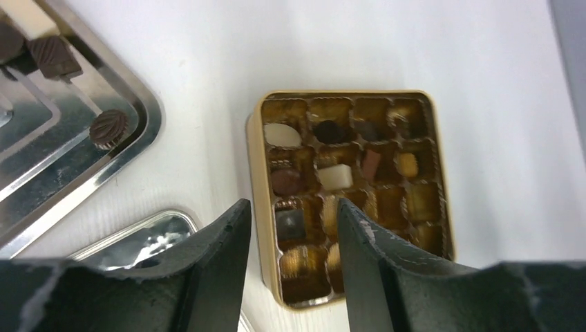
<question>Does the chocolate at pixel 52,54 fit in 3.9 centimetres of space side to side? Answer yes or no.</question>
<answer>Yes</answer>
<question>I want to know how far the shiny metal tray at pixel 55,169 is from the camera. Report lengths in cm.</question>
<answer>23.8</answer>
